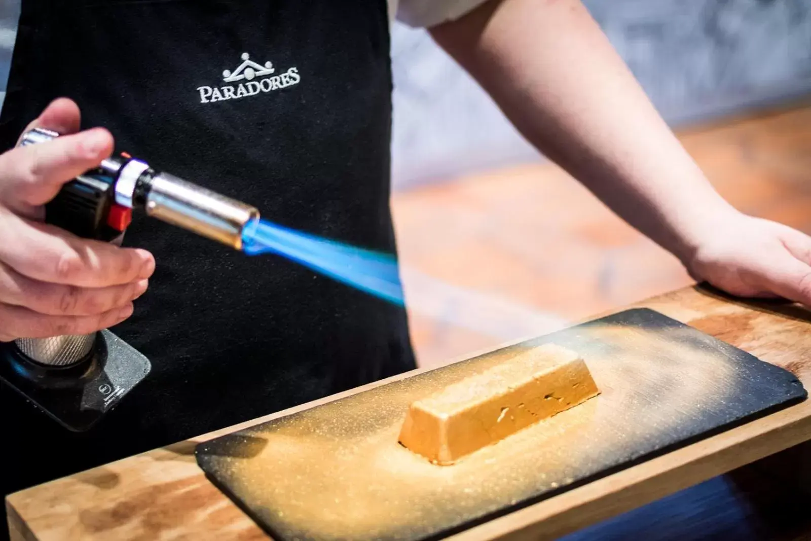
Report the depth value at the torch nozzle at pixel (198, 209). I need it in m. The torch nozzle at pixel (198, 209) sits 0.738 m from the camera.
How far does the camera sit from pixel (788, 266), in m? The estimated depth of pixel (788, 266) from the camera is 1.040 m.
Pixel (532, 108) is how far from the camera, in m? The z-distance from the camera to pixel (532, 108) is 1.186 m.
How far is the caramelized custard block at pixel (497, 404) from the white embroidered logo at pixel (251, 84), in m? distance from the caramelized custard block at pixel (497, 404) to the white embroidered logo at pixel (251, 84) is roughly 0.308 m
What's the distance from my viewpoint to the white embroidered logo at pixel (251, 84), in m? The white embroidered logo at pixel (251, 84) sits 0.986 m from the camera.
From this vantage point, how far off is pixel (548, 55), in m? The depth of pixel (548, 55) is 1.157 m.
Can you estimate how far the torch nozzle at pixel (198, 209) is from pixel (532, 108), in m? Between pixel (532, 108) and the torch nozzle at pixel (198, 209), the distance is 0.513 m.
